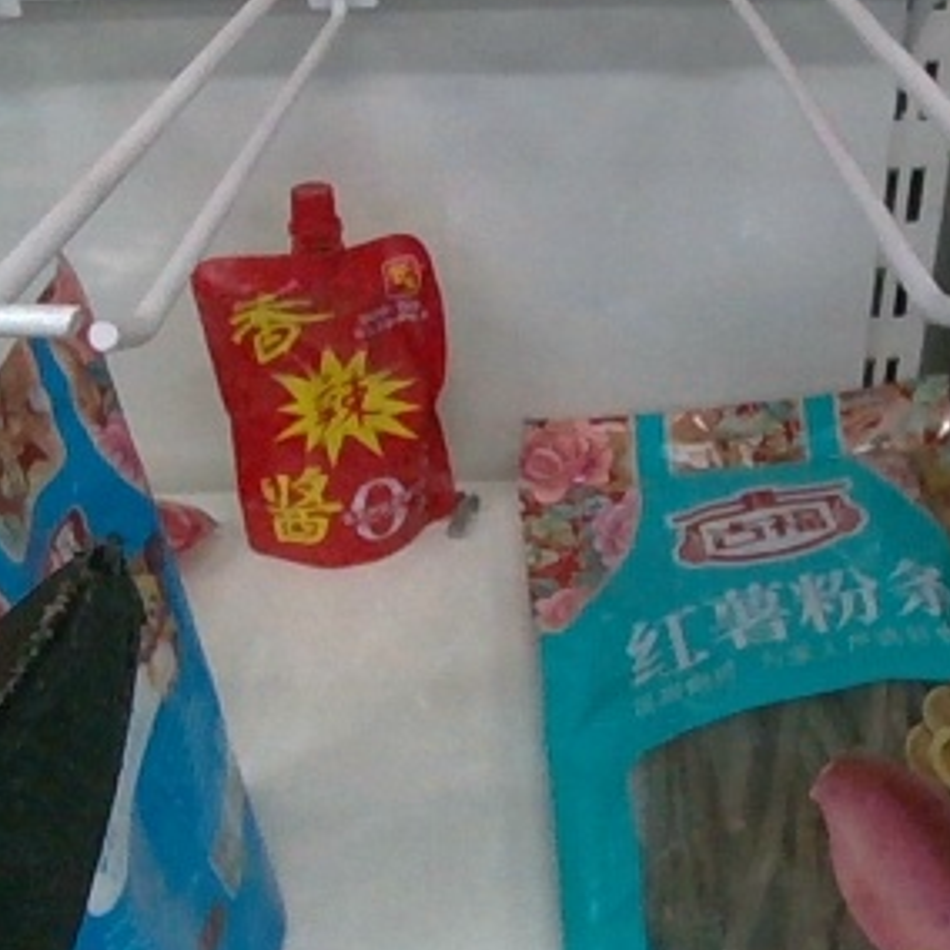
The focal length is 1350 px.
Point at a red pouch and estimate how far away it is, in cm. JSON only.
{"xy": [319, 332], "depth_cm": 54.6}
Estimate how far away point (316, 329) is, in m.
0.544
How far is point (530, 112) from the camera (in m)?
0.552
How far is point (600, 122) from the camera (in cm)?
55.6
